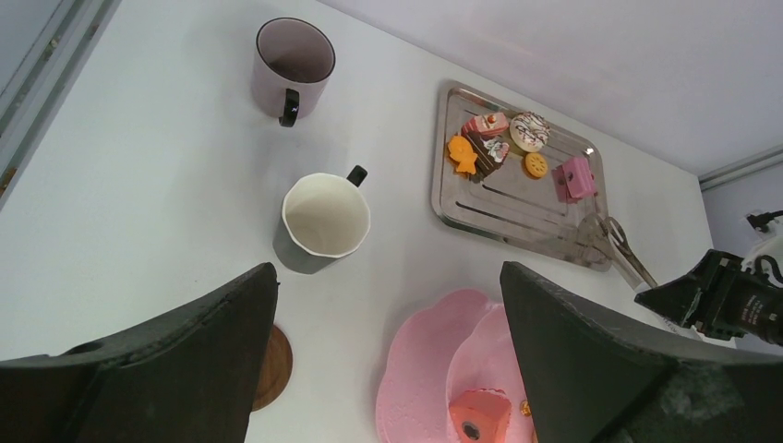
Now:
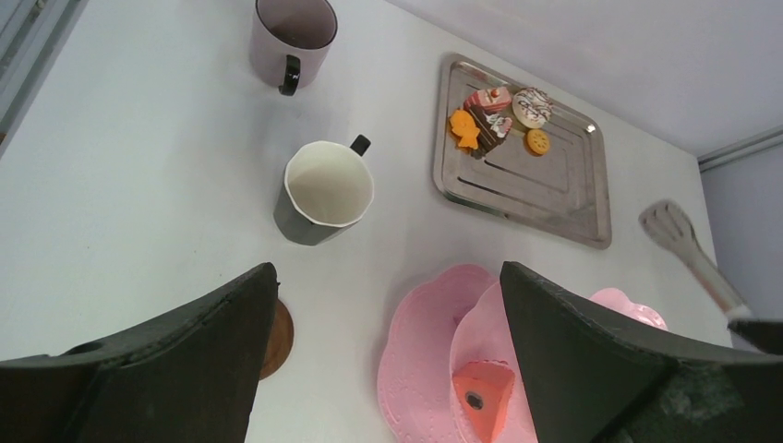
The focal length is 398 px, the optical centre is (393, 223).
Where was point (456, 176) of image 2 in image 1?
[454, 201]
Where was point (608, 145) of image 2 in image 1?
[607, 166]
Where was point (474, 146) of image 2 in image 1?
[472, 171]
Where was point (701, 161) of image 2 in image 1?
[702, 180]
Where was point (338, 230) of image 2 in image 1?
[335, 260]
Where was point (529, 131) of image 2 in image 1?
[527, 155]
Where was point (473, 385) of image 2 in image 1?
[469, 415]
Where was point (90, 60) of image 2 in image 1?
[98, 97]
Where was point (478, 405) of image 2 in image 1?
[475, 436]
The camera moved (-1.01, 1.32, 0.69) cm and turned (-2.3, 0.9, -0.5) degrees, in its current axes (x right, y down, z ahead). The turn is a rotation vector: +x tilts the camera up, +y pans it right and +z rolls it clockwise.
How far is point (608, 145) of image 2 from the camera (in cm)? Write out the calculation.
In image 1: (607, 166)
Lens distortion: small
With the camera's turn undone = (607, 166) rotated by (2.3, -0.9, 0.5) degrees = (601, 152)
Parallax in x = 601 - 608 = -7 px, too small to triangulate
Depth by eye ≈ 75.5 cm
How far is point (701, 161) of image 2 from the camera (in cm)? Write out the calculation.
In image 1: (702, 180)
Lens distortion: small
With the camera's turn undone = (702, 180) rotated by (2.3, -0.9, 0.5) degrees = (694, 167)
Parallax in x = 694 - 701 = -7 px, too small to triangulate
Depth by eye ≈ 90.3 cm
